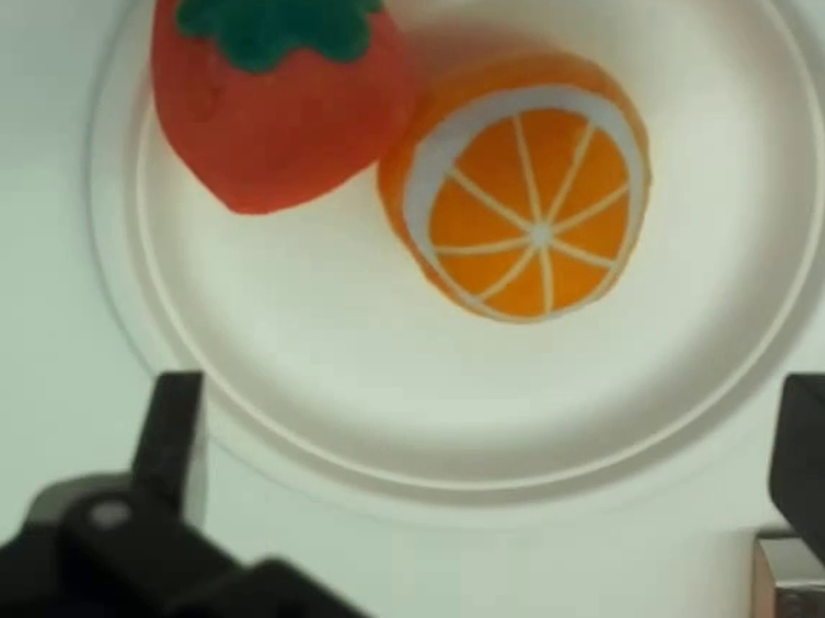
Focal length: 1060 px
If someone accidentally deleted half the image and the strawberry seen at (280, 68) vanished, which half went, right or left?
Left.

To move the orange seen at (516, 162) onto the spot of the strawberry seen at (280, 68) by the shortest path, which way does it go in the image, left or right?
Left.

